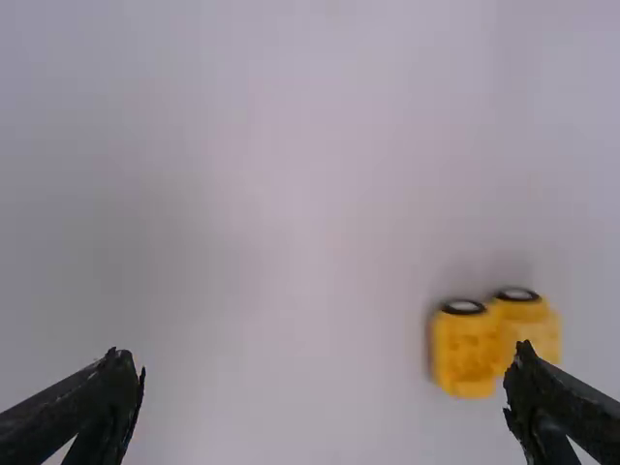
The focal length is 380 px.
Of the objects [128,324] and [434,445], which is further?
[434,445]

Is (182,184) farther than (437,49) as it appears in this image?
No

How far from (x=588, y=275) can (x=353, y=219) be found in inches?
8.75

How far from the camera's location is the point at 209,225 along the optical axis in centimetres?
20.7

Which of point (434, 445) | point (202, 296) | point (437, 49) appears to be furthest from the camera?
point (434, 445)

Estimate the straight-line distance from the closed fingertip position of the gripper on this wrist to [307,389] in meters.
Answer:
0.155

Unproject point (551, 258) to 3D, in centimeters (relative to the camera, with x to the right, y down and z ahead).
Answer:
(18.5, 1.7, 29.7)

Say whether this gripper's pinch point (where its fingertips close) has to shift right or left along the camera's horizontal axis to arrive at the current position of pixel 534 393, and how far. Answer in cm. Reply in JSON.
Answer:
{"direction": "right", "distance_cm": 4.8}

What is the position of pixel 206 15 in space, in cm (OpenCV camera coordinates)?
(-5.9, -11.6, 19.7)

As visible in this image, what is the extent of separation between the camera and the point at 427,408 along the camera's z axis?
0.269 m

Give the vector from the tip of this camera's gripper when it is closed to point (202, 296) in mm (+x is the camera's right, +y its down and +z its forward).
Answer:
(-64, -1, 115)

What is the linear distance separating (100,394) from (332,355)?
17.5 cm

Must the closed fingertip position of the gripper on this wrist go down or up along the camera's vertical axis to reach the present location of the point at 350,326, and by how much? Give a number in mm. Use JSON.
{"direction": "down", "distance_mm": 24}

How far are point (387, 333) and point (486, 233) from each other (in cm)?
10.3

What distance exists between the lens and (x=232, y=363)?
219 mm

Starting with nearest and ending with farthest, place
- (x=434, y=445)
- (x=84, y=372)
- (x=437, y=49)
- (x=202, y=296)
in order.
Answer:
(x=84, y=372) → (x=202, y=296) → (x=437, y=49) → (x=434, y=445)

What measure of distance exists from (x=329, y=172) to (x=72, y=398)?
179 millimetres

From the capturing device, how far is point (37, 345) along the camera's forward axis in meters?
0.185

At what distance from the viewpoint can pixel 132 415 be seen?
94mm

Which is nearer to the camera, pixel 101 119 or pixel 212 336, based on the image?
pixel 101 119

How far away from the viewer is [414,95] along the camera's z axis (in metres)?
0.243

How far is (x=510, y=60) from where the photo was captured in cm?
26.6

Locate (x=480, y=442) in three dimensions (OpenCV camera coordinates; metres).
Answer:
(0.126, 0.159, 0.290)

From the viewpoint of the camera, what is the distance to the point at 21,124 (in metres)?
0.174

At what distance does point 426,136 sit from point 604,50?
18.0 cm

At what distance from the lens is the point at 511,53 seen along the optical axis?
0.266 meters

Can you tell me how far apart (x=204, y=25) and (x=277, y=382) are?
0.205 metres
